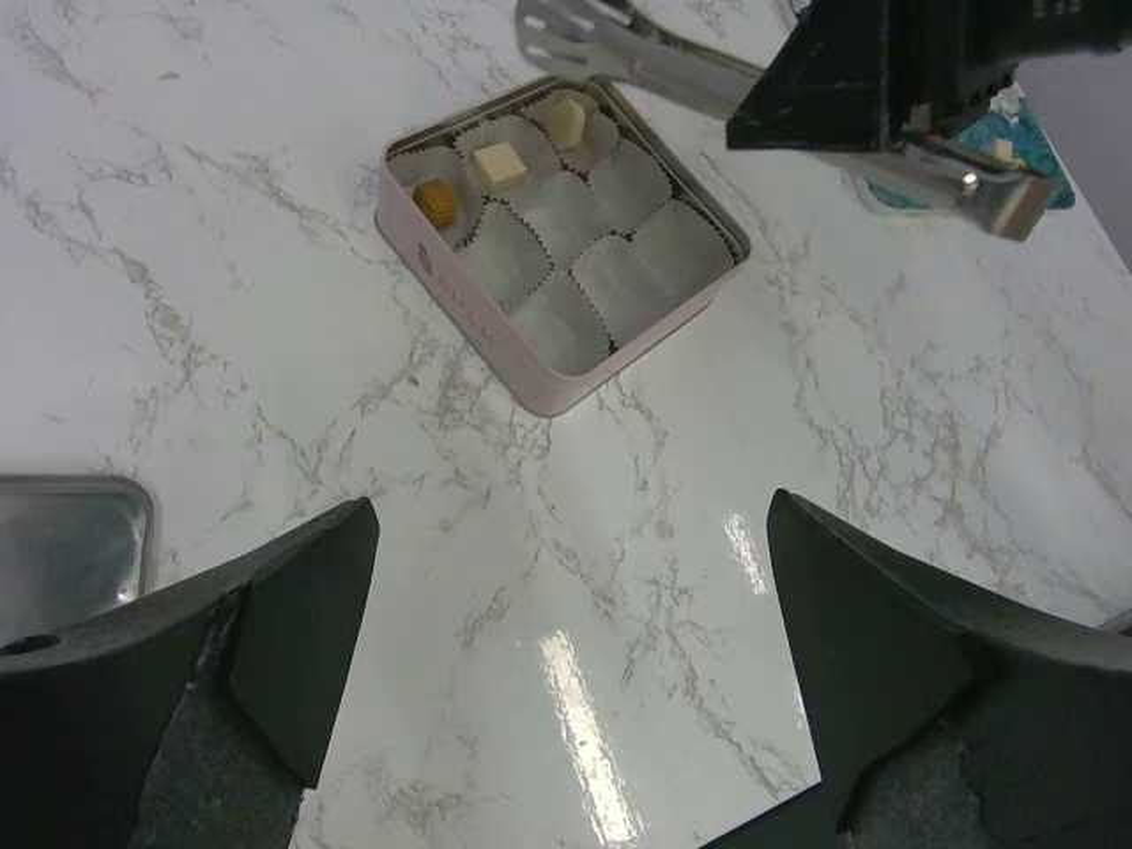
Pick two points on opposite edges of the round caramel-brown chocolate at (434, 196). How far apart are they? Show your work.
Actual size ≈ 3.0 cm
Edges: (423, 182), (454, 222)
Size in pixels = √((454 − 423)² + (222 − 182)²) = 51 px
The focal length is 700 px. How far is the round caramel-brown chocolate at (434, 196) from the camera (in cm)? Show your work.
Distance = focal length × actual size / size in pixels = 700 × 3.0 / 51 = 41.2 cm
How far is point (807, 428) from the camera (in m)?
0.490
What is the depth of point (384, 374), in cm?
40.8
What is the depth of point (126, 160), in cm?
40.5
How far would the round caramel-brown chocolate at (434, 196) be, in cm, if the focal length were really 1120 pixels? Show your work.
Distance = focal length × actual size / size in pixels = 1120 × 3.0 / 51 = 65.9 cm
